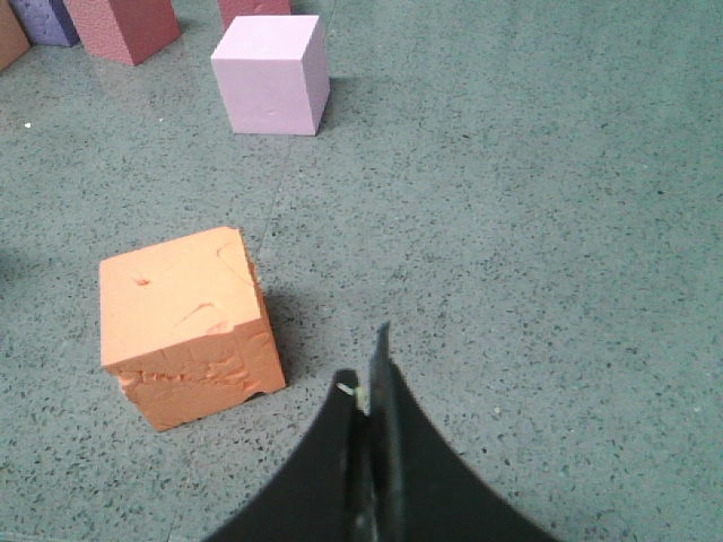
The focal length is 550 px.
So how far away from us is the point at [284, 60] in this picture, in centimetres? ~36.3 cm
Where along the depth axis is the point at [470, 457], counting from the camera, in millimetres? ~241 mm
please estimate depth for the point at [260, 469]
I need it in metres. ~0.245 m
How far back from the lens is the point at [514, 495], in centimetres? ~23.0 cm
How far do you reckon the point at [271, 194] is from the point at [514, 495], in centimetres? ~22.8 cm
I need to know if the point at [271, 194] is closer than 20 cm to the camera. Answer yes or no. no
